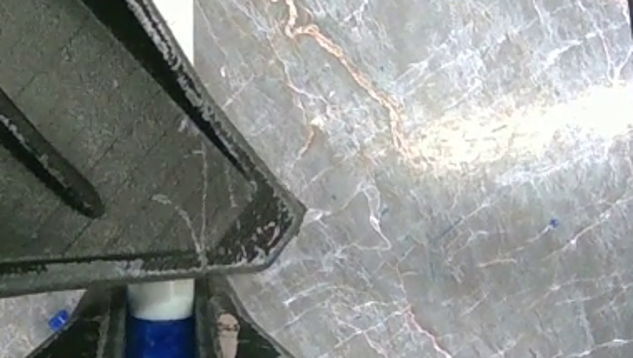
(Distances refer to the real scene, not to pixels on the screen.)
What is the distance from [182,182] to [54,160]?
0.02 metres

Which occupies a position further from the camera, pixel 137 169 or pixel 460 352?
pixel 460 352

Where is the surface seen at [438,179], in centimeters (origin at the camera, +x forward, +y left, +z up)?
(27.7, -4.3, 0.0)

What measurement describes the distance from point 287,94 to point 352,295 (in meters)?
0.08

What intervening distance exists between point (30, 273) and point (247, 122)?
0.18 meters

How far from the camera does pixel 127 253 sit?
0.10 metres

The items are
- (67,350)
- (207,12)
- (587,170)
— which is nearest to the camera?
(67,350)

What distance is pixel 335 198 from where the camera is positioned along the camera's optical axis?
27.6cm

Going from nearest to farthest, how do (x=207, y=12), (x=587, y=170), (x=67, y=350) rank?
(x=67, y=350) → (x=207, y=12) → (x=587, y=170)

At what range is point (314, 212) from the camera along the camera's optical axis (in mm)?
277

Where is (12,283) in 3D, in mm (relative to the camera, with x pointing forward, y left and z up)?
(87, 39, -14)

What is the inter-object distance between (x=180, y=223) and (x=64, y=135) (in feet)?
0.07

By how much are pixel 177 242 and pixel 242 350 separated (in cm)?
2.0

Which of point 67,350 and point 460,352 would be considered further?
point 460,352

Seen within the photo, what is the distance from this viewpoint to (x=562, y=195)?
0.28 meters

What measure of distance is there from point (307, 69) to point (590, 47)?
0.10m

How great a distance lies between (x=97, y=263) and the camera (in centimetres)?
9.7

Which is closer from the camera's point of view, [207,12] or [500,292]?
[207,12]

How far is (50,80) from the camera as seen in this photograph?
3.53 inches

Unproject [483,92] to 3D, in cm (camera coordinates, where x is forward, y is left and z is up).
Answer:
(27.2, -5.7, 3.1)

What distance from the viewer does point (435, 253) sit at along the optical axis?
0.28 meters

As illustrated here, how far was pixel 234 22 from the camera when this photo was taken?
0.854 feet

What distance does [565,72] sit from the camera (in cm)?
27.2
